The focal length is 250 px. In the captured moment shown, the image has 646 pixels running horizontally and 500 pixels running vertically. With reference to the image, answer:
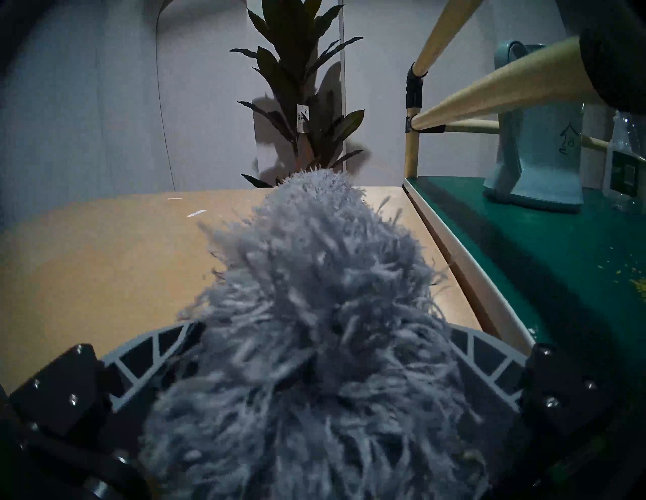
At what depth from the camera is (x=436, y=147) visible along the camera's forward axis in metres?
1.365

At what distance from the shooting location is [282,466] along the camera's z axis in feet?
0.173

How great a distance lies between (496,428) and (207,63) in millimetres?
1970

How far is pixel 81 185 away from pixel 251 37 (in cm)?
143.6

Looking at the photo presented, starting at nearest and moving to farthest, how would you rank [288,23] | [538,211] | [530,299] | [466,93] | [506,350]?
[506,350] < [530,299] < [466,93] < [538,211] < [288,23]

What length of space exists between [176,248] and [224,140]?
1.549m

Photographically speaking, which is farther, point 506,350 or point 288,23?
point 288,23

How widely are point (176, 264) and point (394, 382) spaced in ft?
0.749

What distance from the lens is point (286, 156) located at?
1.367 m

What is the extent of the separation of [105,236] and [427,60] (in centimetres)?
55.4

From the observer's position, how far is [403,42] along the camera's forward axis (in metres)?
1.183

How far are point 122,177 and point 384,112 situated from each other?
1.857m

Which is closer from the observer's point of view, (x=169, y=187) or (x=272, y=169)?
(x=272, y=169)

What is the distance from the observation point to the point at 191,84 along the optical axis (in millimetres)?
1459

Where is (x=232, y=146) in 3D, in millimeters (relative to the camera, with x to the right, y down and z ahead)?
(-564, -675, 1569)

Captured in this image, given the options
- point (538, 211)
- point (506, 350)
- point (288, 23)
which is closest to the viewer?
point (506, 350)

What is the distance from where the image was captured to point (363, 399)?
0.064m

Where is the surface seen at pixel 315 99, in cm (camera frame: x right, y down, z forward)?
(-0.7, -74.5, 117.1)

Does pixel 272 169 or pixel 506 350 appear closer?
pixel 506 350

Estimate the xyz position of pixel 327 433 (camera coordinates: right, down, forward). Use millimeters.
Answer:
(3, 47, 58)

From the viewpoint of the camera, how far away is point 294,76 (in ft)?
3.375

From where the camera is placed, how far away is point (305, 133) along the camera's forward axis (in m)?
1.163

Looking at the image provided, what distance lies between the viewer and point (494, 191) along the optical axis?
1.006 feet
